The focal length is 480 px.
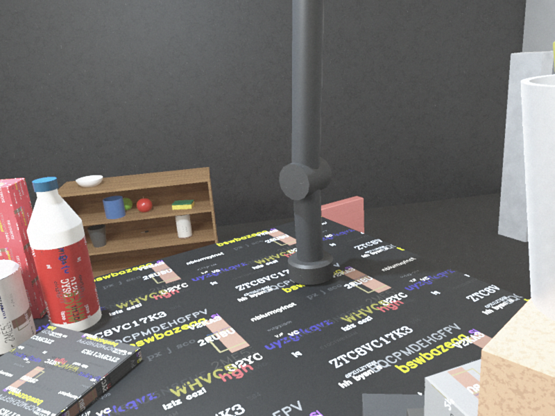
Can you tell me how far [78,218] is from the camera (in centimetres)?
67.0

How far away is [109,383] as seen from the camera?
0.559m

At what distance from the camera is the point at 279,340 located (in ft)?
2.050

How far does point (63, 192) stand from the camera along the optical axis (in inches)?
84.35

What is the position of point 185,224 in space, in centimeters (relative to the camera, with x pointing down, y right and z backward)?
(7.6, -42.8, -225.8)

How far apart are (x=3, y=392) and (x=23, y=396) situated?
0.028m

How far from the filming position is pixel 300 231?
75.2 cm

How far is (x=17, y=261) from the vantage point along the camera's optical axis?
0.698 meters

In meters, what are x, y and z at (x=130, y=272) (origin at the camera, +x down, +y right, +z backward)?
(0.114, -0.263, -0.864)

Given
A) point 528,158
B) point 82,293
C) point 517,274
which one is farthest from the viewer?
point 517,274

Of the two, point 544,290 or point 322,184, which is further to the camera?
point 322,184

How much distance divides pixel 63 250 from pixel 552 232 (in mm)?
602

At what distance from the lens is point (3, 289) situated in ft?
2.033

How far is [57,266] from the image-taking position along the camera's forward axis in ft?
2.131

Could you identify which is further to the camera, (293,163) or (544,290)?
(293,163)

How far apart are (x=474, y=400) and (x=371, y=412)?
5.34 inches

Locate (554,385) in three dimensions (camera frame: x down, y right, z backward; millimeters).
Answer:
(65, 102, -178)

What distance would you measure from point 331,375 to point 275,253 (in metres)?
0.366

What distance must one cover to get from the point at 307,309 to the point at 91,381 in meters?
0.297

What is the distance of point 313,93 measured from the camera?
0.677 m

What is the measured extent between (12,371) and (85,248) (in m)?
0.178

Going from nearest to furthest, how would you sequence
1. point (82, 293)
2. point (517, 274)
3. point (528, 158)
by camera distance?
point (528, 158) < point (82, 293) < point (517, 274)
